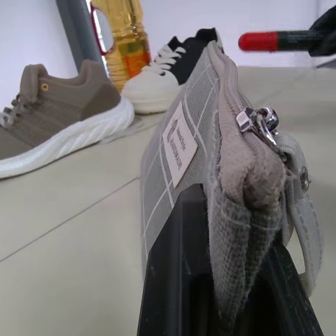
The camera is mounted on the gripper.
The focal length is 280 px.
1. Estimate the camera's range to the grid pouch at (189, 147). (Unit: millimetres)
Roughly 130 mm.
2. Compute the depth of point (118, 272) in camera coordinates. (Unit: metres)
Around 0.198 m.
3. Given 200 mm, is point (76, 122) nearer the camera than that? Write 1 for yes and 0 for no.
0
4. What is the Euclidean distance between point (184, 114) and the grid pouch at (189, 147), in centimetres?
Estimated: 2.7 cm.
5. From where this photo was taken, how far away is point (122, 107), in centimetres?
That's 42.5 cm.
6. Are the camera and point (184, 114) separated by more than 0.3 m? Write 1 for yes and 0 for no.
0
